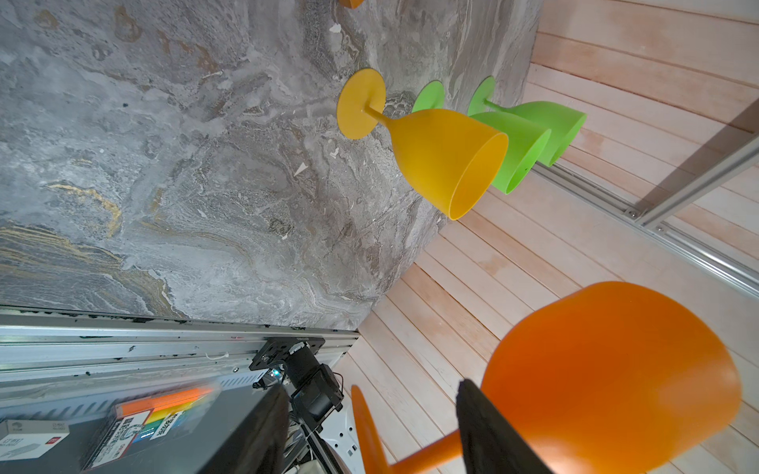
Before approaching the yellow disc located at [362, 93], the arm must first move 0.5 inches left and 3.7 inches up.
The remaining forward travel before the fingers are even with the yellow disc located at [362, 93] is 10.8 inches.
